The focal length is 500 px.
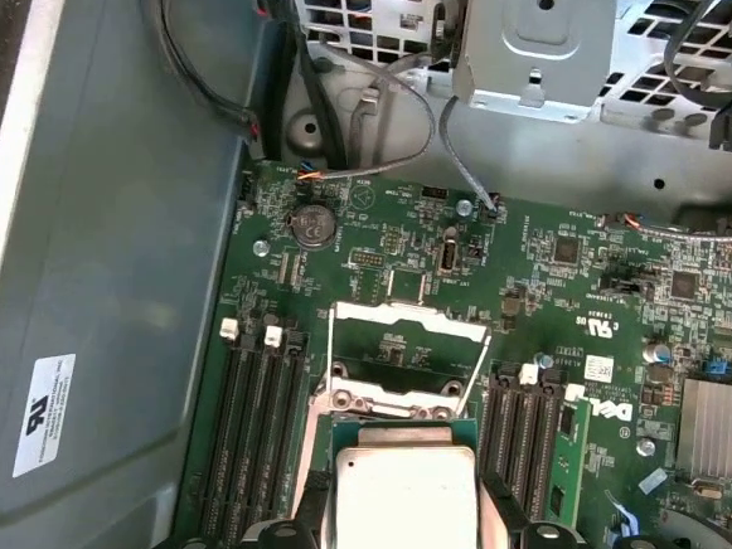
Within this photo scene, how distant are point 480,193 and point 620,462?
0.14 m

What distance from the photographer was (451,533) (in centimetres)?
14.1

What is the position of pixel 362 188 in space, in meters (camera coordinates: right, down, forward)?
(-0.002, -0.042, 0.246)

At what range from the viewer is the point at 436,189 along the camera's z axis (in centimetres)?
23.9

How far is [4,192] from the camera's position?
3.73 inches

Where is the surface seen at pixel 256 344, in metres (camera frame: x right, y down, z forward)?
(-0.048, 0.031, 0.222)

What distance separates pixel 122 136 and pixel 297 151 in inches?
4.94

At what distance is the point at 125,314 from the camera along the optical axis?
0.543 ft

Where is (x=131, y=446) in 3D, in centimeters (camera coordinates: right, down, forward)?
(-8.7, 6.4, 18.4)

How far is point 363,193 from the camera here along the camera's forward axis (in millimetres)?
246

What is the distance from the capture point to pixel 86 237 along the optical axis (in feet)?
0.45

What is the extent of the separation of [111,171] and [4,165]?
5.1cm

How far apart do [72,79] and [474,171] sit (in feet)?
0.62

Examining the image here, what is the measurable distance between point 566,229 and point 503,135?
0.06 meters

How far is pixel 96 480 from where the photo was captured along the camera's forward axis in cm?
16.3

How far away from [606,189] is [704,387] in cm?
10.6

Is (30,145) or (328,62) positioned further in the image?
(328,62)

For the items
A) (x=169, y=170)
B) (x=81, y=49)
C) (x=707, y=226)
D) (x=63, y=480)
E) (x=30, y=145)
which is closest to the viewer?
(x=30, y=145)

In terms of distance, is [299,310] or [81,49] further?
[299,310]

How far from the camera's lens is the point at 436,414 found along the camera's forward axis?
0.737ft

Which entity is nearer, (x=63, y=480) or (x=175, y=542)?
(x=175, y=542)

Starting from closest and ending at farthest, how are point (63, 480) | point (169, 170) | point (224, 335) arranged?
point (63, 480) < point (169, 170) < point (224, 335)

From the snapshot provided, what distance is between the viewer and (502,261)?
24.0cm
